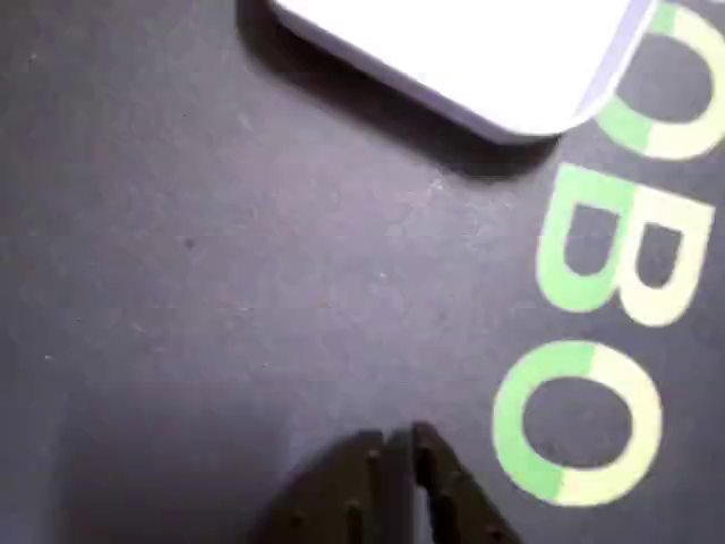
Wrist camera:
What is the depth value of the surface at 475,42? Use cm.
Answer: About 10.5 cm.
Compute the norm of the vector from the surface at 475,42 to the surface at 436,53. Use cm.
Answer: About 1.1 cm.
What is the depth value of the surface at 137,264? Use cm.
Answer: About 10.0 cm.
